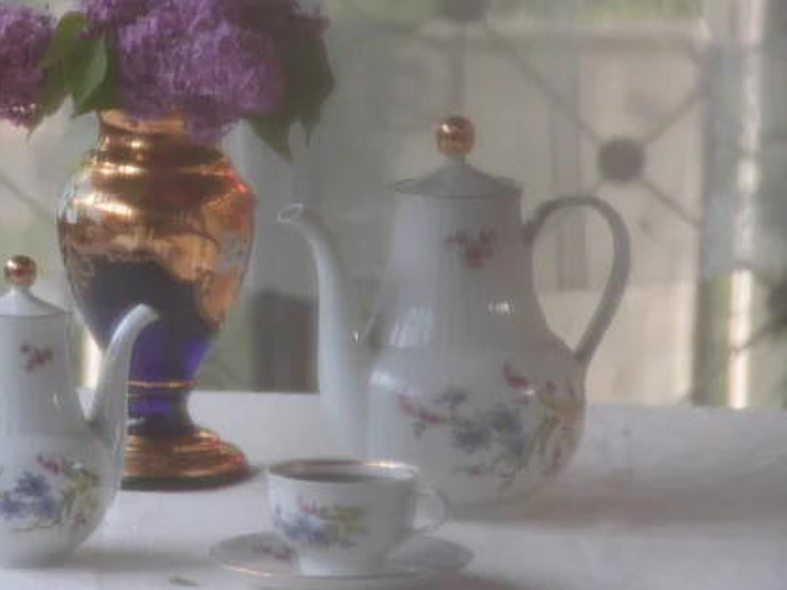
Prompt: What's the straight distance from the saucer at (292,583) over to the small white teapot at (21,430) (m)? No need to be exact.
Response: 0.2 m

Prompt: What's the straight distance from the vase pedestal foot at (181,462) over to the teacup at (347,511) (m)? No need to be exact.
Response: 0.3 m

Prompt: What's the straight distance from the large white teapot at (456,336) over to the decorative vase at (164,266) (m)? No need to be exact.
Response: 0.2 m

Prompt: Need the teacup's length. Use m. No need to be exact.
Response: 0.1 m

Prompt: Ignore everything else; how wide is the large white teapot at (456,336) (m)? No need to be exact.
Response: 0.2 m

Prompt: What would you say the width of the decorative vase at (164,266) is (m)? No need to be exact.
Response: 0.1 m

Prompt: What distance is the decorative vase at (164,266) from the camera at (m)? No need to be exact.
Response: 1.7 m

